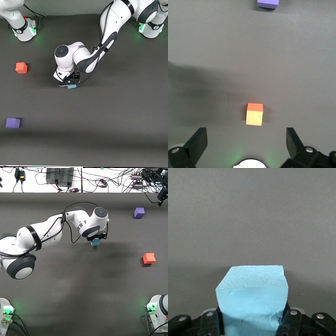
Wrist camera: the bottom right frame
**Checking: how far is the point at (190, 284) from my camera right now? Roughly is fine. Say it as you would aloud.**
twenty-one centimetres

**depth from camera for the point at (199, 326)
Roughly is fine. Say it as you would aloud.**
eleven centimetres

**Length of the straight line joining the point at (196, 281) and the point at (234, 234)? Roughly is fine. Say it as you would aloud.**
eight centimetres

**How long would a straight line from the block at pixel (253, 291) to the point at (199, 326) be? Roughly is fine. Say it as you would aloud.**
five centimetres

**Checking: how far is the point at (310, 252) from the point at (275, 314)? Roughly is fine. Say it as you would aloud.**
ten centimetres

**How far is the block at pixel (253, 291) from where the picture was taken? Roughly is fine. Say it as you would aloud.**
twelve centimetres

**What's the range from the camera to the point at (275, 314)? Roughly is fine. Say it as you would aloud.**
twelve centimetres

